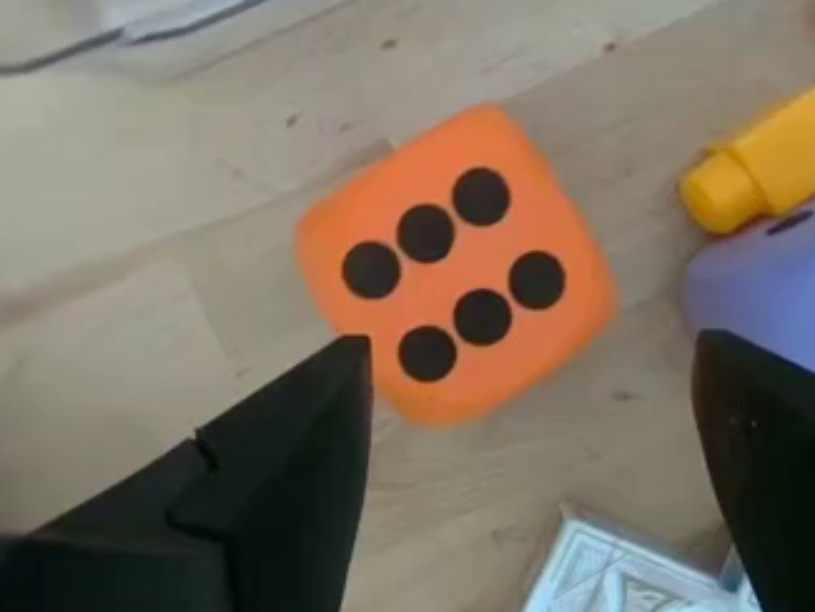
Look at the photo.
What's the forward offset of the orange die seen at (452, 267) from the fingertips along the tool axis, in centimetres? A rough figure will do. 12
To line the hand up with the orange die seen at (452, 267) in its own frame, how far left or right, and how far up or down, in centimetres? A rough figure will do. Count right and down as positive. [-1, 4]
